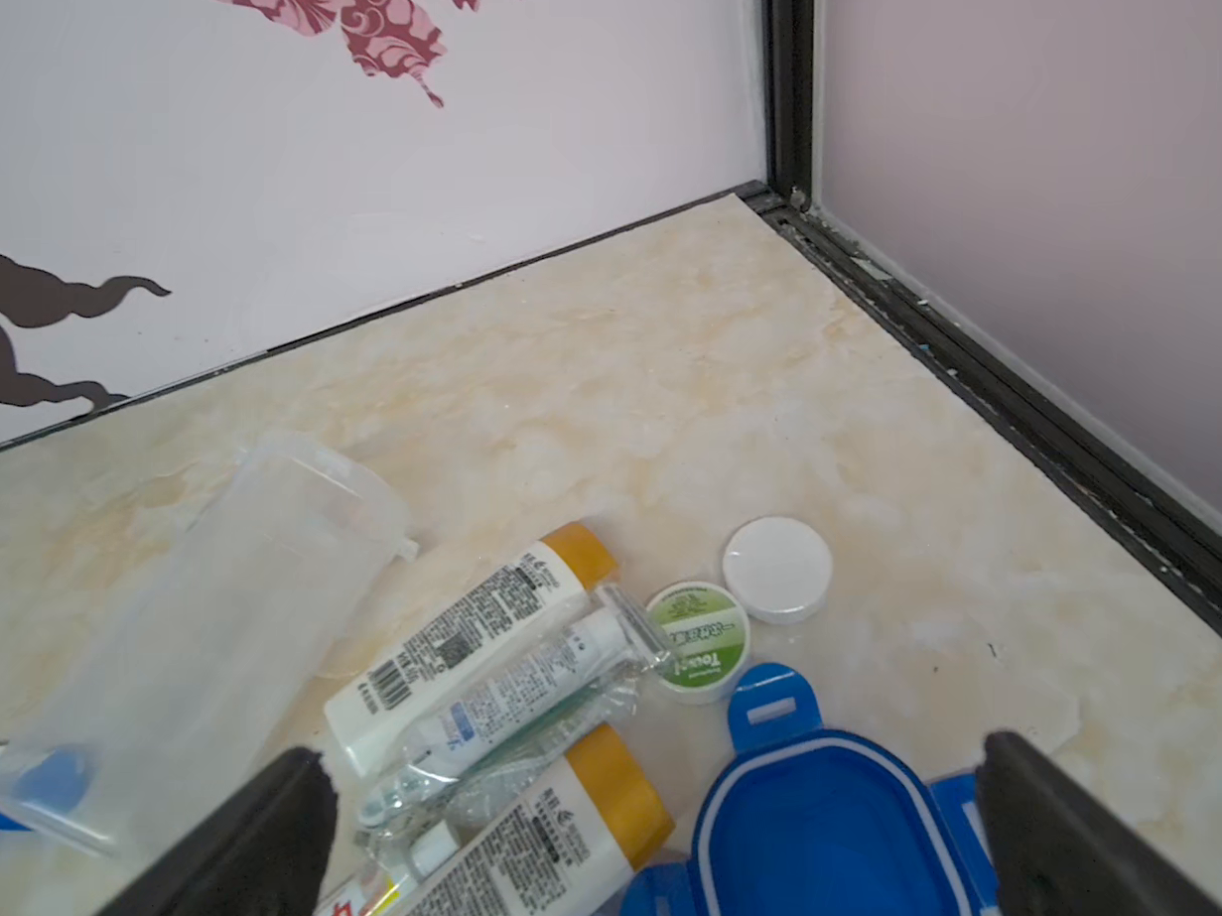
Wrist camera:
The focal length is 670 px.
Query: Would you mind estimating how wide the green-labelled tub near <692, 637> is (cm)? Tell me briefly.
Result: 3.2 cm or so.
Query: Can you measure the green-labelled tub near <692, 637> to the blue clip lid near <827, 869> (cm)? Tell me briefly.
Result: Estimated: 8.5 cm.
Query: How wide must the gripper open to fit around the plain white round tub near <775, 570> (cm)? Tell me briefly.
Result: 4.8 cm, roughly.
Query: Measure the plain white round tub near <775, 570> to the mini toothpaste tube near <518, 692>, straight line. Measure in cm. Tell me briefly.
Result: Straight line: 11.4 cm.
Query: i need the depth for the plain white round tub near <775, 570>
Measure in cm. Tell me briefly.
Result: 28.6 cm.
